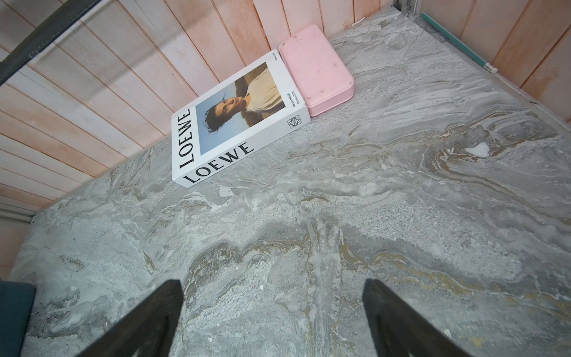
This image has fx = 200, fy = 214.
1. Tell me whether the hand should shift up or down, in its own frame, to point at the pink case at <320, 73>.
up
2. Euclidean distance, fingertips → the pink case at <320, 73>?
34.5cm
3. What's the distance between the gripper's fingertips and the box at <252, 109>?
31.8cm
